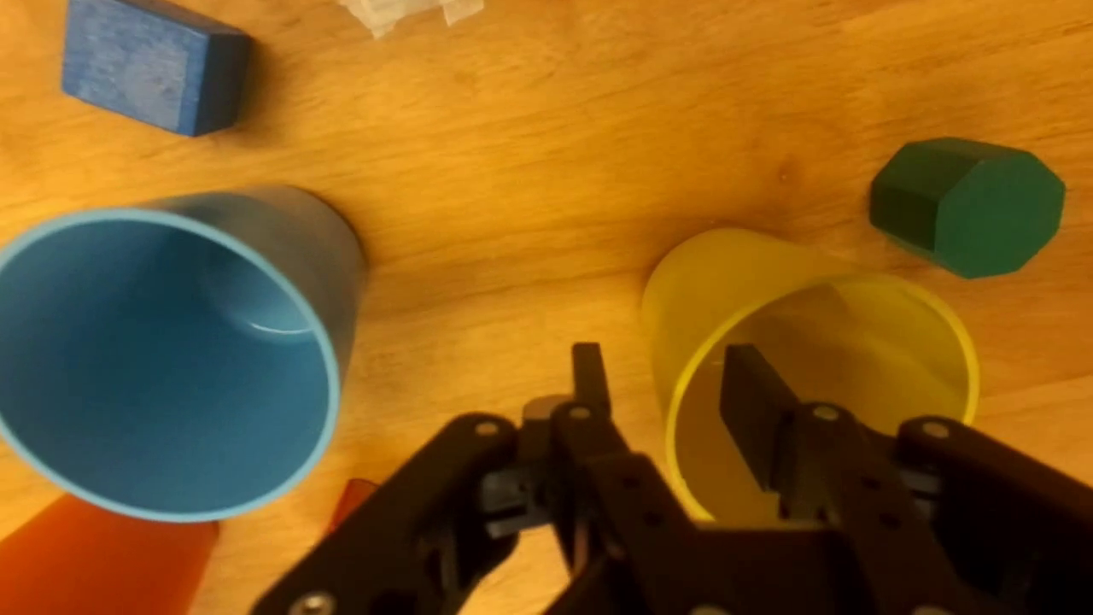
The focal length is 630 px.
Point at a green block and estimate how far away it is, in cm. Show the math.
Position in the image: (995, 213)
Edge pixels: (952, 273), (978, 141)
Size in pixels = sqrt((978 - 952)^2 + (273 - 141)^2) = 135 px
Physical size: about 4.1 cm
Depth = focal length * physical size / size in pixels = 630 * 4.1 / 135 = 19.1 cm
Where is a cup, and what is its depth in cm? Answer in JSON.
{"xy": [712, 272], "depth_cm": 17.8}
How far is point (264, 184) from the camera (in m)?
0.21
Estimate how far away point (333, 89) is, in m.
0.20
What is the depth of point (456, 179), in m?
0.21
